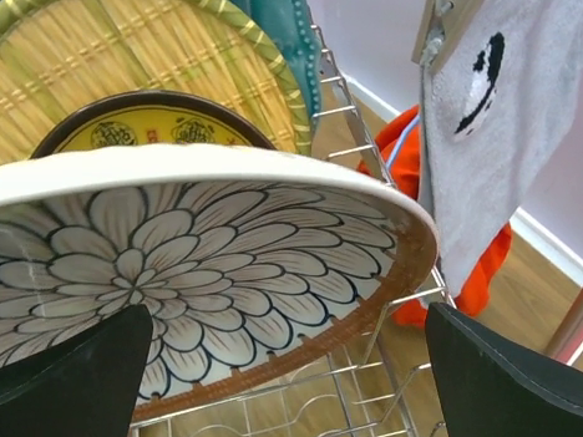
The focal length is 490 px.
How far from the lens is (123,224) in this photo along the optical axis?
14.1 centimetres

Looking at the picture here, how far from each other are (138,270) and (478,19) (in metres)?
0.192

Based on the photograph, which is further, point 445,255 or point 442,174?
point 445,255

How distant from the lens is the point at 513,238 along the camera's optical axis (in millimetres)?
677

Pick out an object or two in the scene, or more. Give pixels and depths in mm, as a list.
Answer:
- floral plate (177, 274): 177 mm
- grey cloth (513, 62): 316 mm

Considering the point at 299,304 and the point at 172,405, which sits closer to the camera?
the point at 299,304

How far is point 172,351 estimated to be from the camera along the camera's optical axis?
0.233 meters

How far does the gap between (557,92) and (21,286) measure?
1.392 feet

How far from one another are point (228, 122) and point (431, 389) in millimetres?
432

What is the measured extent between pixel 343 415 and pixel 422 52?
442mm

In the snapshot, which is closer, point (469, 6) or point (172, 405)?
point (469, 6)

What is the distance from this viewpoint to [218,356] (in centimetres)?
23.8

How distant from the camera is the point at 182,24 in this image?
239 mm

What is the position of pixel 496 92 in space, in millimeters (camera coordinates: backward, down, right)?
(-314, -80, 131)

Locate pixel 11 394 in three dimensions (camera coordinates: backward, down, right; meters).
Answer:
(-0.082, 0.030, -0.047)

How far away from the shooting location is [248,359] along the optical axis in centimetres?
24.2

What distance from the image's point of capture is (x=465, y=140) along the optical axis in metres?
0.305

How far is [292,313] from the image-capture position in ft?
0.736
